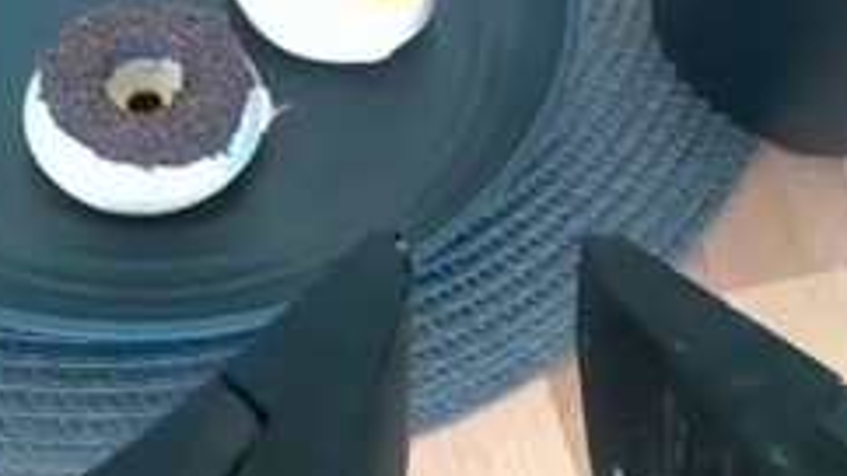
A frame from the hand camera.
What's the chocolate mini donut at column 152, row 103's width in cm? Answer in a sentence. Width-wise, the chocolate mini donut at column 152, row 103 comes in at 5.0 cm.
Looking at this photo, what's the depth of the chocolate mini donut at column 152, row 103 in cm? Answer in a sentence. The scene depth at the chocolate mini donut at column 152, row 103 is 24.5 cm.
